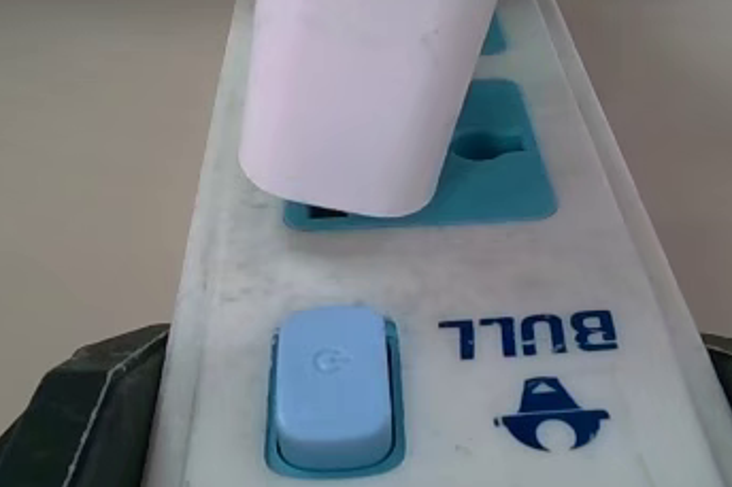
### Which direction, as seen by the camera, would carry the blue socket toward the charger rather than away from it: left or right?
left

### In which direction, rightward or leftward from the camera, would a sideways sweep of the charger bring it into contact with the blue socket?
rightward

